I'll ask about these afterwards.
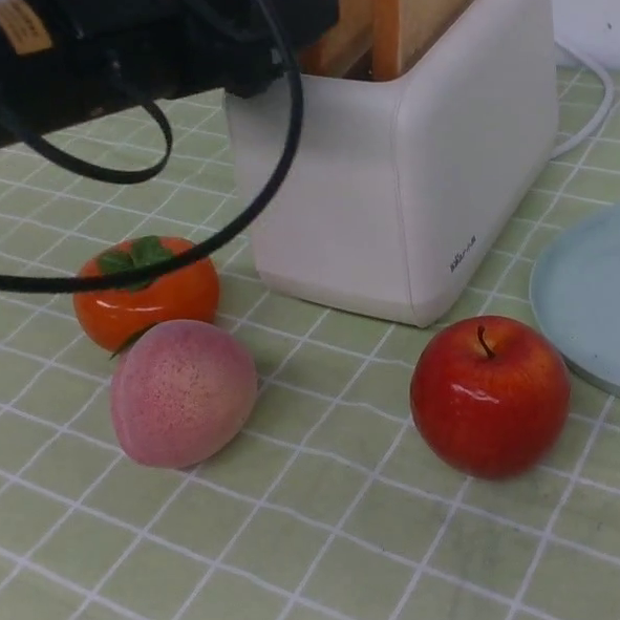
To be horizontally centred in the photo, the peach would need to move right.
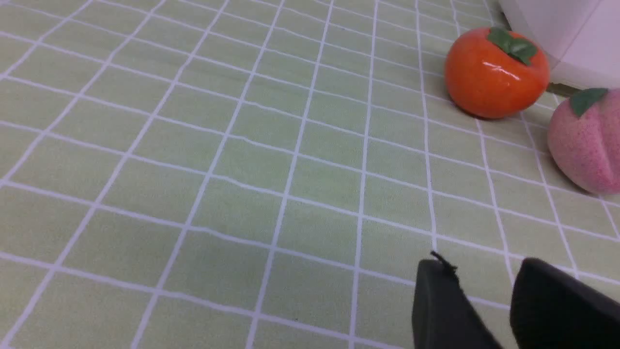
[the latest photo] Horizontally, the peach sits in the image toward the right.
